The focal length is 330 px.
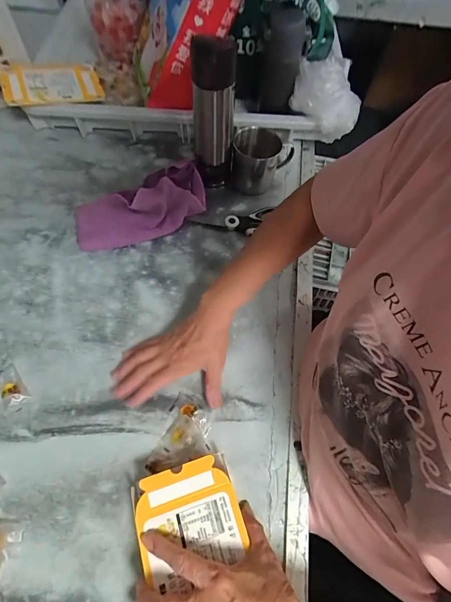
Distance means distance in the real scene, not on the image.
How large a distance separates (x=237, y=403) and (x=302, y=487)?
123 millimetres

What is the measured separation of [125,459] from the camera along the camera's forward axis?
1.325 ft

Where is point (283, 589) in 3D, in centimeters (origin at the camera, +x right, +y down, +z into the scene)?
(5.2, 25.7, 29.7)

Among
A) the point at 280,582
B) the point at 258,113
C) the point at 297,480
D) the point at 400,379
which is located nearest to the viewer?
the point at 400,379

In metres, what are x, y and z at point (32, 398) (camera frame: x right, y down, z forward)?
(-0.251, 0.126, 0.432)

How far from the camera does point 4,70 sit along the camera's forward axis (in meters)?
0.689

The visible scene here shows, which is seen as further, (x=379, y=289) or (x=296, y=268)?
(x=296, y=268)

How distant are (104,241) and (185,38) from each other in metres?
0.338

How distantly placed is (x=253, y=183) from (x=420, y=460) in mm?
495

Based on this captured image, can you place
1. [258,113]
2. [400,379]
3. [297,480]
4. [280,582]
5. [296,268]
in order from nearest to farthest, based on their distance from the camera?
[400,379] → [280,582] → [297,480] → [296,268] → [258,113]

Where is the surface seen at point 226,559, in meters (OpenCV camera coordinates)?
(0.001, 0.257, 0.332)

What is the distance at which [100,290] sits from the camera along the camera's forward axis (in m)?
0.512

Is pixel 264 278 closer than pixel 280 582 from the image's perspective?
No

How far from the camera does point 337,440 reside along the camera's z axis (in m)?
0.339

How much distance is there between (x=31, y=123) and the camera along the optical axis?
709 millimetres

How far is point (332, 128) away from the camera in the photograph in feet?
1.930

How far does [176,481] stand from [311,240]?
328 mm

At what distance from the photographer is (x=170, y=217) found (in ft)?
1.835

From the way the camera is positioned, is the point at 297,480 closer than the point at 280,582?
No

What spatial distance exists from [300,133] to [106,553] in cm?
71.0

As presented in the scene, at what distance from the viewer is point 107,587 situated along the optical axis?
34.5 centimetres

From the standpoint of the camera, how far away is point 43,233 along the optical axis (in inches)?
22.53

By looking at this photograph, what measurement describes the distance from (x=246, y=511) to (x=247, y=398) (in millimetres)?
127
